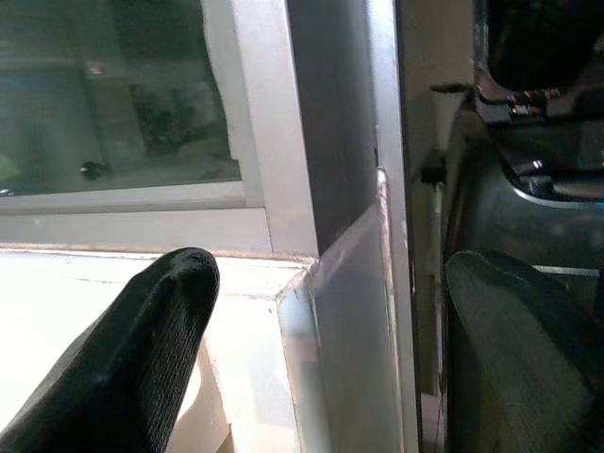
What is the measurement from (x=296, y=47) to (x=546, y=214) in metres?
0.272

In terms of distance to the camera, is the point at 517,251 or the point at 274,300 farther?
the point at 517,251

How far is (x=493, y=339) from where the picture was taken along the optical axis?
0.082 metres

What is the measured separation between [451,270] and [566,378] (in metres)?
0.046

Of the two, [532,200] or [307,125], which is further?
[532,200]

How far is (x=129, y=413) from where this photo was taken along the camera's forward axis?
6.1 centimetres

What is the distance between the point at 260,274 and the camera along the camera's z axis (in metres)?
0.222

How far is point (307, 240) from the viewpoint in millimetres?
218

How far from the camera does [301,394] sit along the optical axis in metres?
0.214

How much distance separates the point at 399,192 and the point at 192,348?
0.911ft

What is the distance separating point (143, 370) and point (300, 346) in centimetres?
15.3

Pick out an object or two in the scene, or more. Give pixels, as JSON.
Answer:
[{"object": "white ledge", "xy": [85, 301]}]

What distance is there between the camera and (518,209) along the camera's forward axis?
13.80 inches

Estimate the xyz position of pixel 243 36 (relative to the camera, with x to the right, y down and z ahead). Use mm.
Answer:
(-33, -102, 206)

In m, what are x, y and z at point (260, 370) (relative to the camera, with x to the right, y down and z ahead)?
(-0.025, 0.081, 0.215)

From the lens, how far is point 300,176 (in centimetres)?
21.3

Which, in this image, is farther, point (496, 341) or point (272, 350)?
point (272, 350)

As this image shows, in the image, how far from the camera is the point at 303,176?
211 mm
